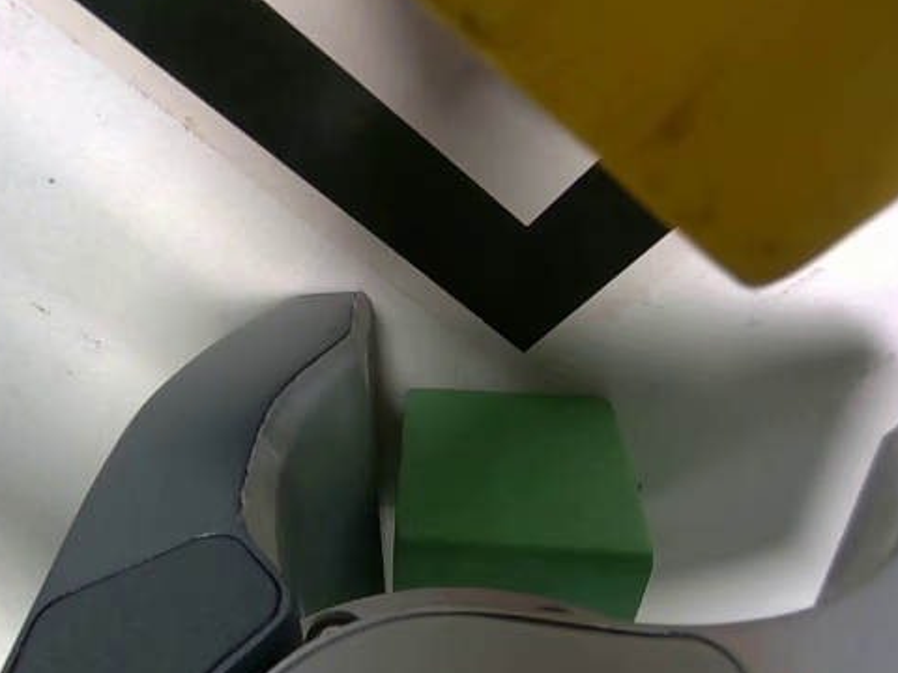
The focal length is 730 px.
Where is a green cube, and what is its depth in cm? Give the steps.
Location: (515, 490)
Endpoints: (396, 492), (643, 510)
Size in the image = sqrt((643 - 396)^2 + (510 - 492)^2) = 248 px
True size: about 3.9 cm
Depth = focal length * true size / size in the image = 730 * 3.9 / 248 = 11.5 cm
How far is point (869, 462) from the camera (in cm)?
14.4
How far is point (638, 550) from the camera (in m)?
0.110
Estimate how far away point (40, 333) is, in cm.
14.5
